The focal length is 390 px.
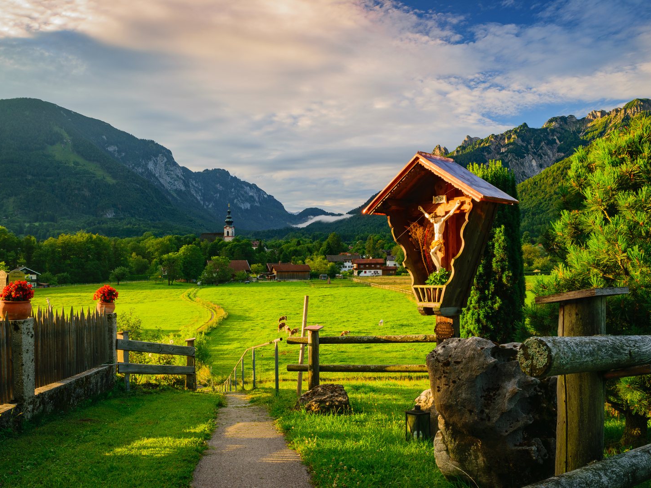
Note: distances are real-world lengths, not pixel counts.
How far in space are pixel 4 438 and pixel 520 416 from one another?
649cm

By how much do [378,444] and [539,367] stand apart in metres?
3.58

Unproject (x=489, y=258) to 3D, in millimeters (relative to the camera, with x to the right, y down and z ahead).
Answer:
(4290, 386, 10071)

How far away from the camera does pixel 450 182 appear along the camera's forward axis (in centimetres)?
577

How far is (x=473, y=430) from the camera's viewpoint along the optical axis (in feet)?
11.9

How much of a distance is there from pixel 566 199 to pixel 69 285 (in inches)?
3305

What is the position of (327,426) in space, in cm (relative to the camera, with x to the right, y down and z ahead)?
(3, 280, 599)

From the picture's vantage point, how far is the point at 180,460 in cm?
492

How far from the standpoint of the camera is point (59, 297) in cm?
5161

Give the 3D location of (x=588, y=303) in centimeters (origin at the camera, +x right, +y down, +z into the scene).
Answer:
(191, 43, 279)

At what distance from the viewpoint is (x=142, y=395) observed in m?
9.66

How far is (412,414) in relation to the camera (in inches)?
208

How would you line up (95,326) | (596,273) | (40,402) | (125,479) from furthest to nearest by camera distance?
(95,326) → (40,402) → (596,273) → (125,479)

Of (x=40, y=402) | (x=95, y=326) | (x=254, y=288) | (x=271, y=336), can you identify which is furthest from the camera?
(x=254, y=288)

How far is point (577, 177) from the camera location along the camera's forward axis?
6043 millimetres

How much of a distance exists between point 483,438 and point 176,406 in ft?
23.0

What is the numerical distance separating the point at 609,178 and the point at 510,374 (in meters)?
3.42

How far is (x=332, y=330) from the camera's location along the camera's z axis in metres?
31.0

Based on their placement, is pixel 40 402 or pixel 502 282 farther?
pixel 502 282

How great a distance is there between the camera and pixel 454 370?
3.82 meters

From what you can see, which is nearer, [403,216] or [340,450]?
[340,450]

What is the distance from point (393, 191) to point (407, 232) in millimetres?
836
